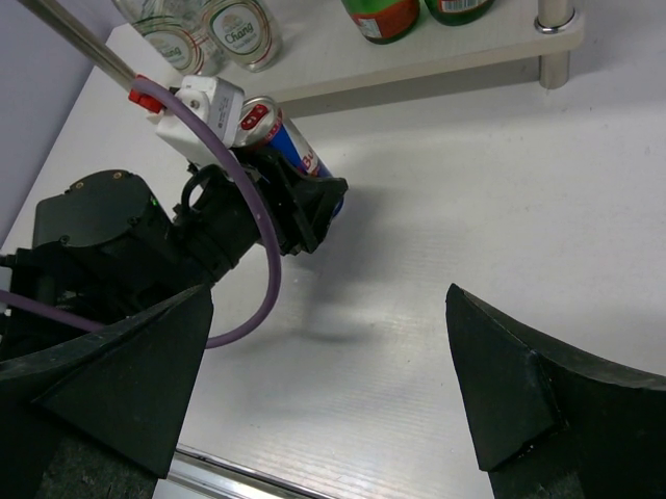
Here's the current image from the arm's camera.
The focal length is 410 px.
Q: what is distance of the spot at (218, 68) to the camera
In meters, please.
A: 0.490 m.
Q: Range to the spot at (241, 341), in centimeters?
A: 40.5 cm, roughly.
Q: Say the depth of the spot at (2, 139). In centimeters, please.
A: It's 69.8 cm away.
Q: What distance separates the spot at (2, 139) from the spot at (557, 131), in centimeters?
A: They're about 85.1 cm apart.
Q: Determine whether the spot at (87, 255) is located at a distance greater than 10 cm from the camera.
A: yes
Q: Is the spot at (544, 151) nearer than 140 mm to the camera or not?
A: no
